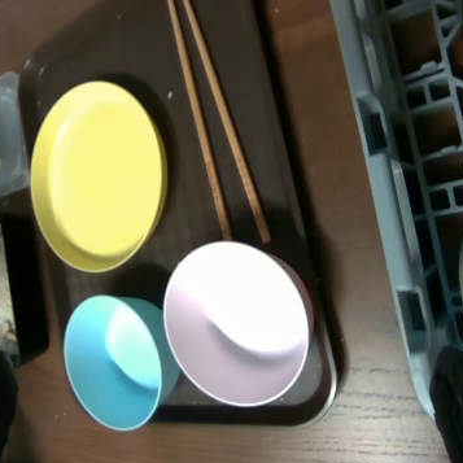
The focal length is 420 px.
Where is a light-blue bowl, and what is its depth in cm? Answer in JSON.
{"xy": [122, 368], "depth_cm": 42.5}
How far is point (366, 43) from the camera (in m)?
0.20
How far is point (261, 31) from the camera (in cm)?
33.2
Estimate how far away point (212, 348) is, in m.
0.35
